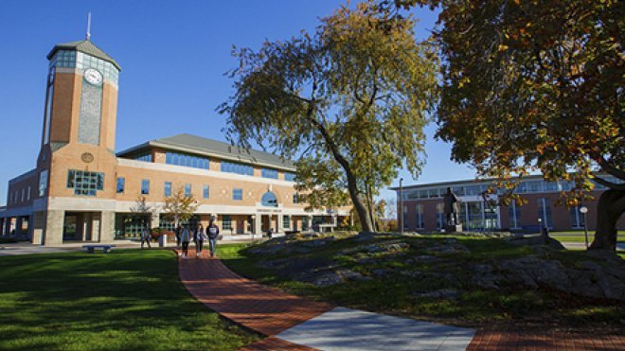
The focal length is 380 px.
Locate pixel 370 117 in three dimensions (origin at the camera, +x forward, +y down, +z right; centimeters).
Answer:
(1772, -270, 272)

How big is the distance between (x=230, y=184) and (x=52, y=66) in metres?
22.6

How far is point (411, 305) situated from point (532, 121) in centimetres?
477

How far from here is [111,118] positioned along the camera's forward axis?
37.1m

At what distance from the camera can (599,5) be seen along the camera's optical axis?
725 centimetres

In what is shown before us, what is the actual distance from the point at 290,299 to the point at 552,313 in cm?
474

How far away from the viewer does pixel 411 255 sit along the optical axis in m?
10.6

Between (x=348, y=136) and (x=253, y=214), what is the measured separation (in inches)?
1469

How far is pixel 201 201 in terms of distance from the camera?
4578 cm

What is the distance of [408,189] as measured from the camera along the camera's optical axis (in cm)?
7600

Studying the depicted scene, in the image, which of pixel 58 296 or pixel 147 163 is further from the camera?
pixel 147 163

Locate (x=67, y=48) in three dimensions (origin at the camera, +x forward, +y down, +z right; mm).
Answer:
(34500, -11528, -22239)

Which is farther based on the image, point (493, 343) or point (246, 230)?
point (246, 230)

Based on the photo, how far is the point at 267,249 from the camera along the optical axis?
56.3 ft

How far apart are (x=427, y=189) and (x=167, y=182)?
4915cm

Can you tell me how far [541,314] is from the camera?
21.1ft

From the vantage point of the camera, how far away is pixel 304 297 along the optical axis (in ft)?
26.3

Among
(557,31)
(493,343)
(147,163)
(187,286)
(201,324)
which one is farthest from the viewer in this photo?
(147,163)

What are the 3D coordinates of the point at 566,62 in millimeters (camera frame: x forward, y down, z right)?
(9555, -2835, 6397)

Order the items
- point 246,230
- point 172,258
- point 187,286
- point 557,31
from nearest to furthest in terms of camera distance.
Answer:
point 557,31 → point 187,286 → point 172,258 → point 246,230

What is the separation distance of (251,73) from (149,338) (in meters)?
13.4

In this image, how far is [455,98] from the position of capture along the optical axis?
1011 centimetres
